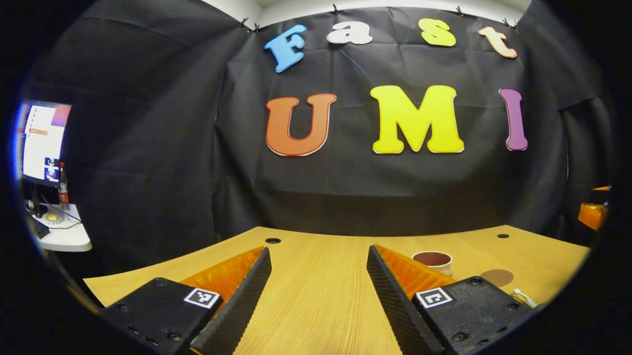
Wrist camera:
the wooden desktop seen at (318, 305) range from camera = 10.3 in
the beige cup seen at (431, 260) range from camera = 12.9 in
measured depth of the spot at (216, 198) = 31.4 in
the spot at (341, 136) depth estimate = 27.8 in
lens-to-spot at (284, 219) distance = 30.0 in
the spot at (492, 140) z-depth = 20.5 in
the spot at (322, 114) z distance from camera = 28.8 in
the spot at (446, 57) depth from viewpoint = 22.5 in
